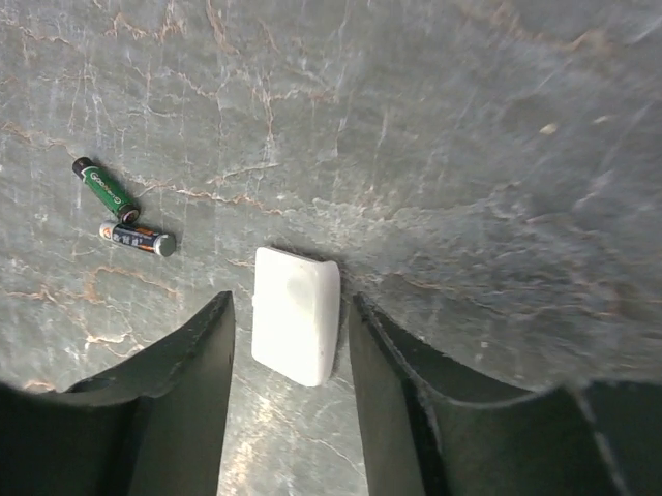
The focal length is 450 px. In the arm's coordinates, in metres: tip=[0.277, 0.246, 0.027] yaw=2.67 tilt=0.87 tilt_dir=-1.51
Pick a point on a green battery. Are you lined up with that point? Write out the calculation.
Green battery: at (90, 173)
Spot straight below the gripper: (309, 291)
Error right in the picture: about -0.122 m
Error up in the picture: about 0.042 m
Picture right, in the arm's axes = (cos(yaw), sin(yaw)) = (cos(2.67), sin(2.67)) = (-0.891, 0.454)
Picture up, in the arm's axes = (-sin(yaw), cos(yaw)) = (-0.454, -0.891)
Move = error right * picture right + error up * picture up = -0.122 * (-0.891, 0.454) + 0.042 * (-0.454, -0.891) = (0.090, -0.093) m
Target = tip + move = (0.277, 0.246) + (0.090, -0.093) = (0.367, 0.153) m
Distance to move = sqrt(0.090^2 + (-0.093)^2) = 0.129 m
Lined up (within 0.02 m)? 0.129 >= 0.02, so no
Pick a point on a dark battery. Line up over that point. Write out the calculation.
Dark battery: at (142, 238)
Spot straight below the gripper: (309, 291)
Error right in the picture: about -0.087 m
Error up in the picture: about 0.013 m
Picture right, in the arm's axes = (cos(yaw), sin(yaw)) = (cos(2.67), sin(2.67)) = (-0.891, 0.454)
Picture up, in the arm's axes = (-sin(yaw), cos(yaw)) = (-0.454, -0.891)
Move = error right * picture right + error up * picture up = -0.087 * (-0.891, 0.454) + 0.013 * (-0.454, -0.891) = (0.072, -0.051) m
Target = tip + move = (0.277, 0.246) + (0.072, -0.051) = (0.349, 0.195) m
Distance to move = sqrt(0.072^2 + (-0.051)^2) = 0.088 m
Lined up to begin with (within 0.02 m)? 0.088 >= 0.02, so no
